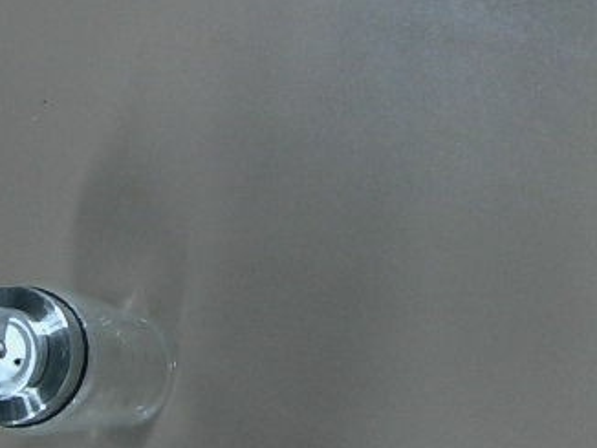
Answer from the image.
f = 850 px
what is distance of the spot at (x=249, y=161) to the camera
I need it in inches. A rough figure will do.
19
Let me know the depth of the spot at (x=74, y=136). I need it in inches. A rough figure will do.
19
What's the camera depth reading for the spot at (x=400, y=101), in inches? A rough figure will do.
19
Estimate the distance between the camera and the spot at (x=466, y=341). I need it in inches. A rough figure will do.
18
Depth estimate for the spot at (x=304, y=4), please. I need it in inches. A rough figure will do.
19
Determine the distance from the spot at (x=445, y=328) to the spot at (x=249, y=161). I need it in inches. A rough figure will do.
6
